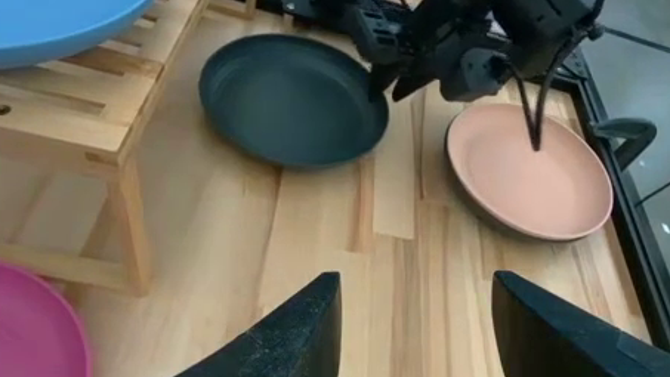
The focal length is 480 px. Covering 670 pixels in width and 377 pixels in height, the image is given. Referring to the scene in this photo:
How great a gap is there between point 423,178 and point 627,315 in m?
0.254

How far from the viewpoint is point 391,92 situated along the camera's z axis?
0.585 m

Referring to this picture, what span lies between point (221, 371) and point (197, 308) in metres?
0.332

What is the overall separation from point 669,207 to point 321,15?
1.967 m

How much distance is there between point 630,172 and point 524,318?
2.276 m

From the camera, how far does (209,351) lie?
357 millimetres

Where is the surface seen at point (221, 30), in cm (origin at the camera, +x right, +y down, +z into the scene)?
(-13.2, -18.6, 58.6)

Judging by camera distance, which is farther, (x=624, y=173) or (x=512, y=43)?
(x=624, y=173)

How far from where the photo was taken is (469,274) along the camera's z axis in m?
0.448

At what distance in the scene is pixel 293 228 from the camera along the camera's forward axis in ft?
1.436

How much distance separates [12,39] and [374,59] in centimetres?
26.5

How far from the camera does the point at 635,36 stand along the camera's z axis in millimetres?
2802

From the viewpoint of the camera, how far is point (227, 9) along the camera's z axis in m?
0.606

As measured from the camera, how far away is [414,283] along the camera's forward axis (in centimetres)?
42.9

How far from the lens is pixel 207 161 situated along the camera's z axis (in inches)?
18.23

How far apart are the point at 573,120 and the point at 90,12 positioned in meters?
0.590

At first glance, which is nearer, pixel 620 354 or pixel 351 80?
pixel 620 354

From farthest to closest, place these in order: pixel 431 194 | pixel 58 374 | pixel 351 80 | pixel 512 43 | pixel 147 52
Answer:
pixel 351 80, pixel 431 194, pixel 512 43, pixel 58 374, pixel 147 52

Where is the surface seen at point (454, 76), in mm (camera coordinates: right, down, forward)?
(111, -103, 436)

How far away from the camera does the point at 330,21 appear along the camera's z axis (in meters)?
0.616

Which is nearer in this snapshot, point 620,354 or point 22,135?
point 620,354

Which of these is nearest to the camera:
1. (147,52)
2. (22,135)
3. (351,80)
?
(22,135)

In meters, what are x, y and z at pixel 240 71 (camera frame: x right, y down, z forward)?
(-0.098, -0.123, 0.522)
